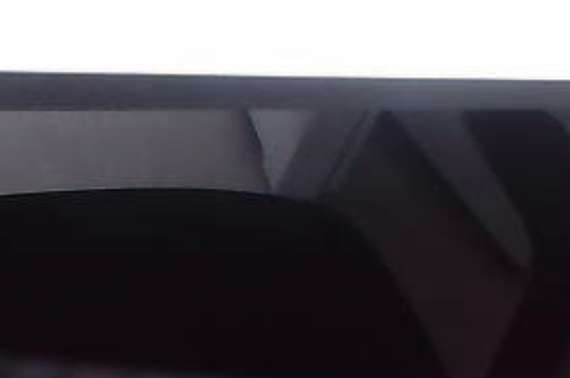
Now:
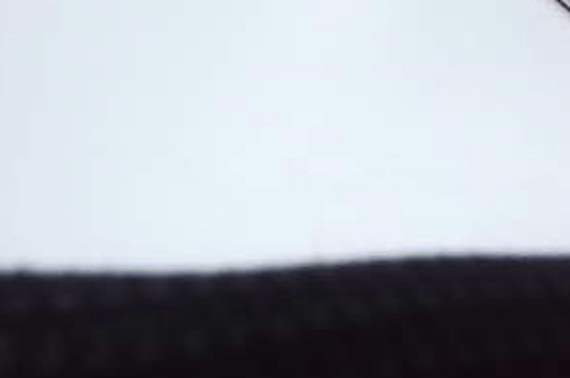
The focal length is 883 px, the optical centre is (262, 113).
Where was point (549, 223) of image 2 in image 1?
[465, 12]
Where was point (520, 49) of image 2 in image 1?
out of view
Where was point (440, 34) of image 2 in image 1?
out of view
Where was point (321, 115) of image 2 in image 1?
out of view
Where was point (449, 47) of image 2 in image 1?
out of view
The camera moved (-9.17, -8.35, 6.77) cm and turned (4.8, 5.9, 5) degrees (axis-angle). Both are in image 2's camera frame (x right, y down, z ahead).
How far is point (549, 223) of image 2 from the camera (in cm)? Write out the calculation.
Match in image 1: (465, 12)
Lens distortion: small
Corrected for the turn = (465, 12) rotated by (-4.8, -5.9, -5) degrees = (364, 75)
Disparity in x = 364 − 549 = -185 px
Pixels from centre = 364 − 262 = 102 px
Depth = (focal length × move right − pixels from centre × move ahead) ÷ disparity = (883 × (-9.17) − 102 × 6.77) ÷ (-185) = (-8097.11 − 690.54) ÷ (-185) = -8787.65 ÷ (-185) = 47.5 cm
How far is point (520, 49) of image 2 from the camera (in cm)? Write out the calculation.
Match in image 1: out of view, so can't triangulate
Depth ≈ 63.7 cm
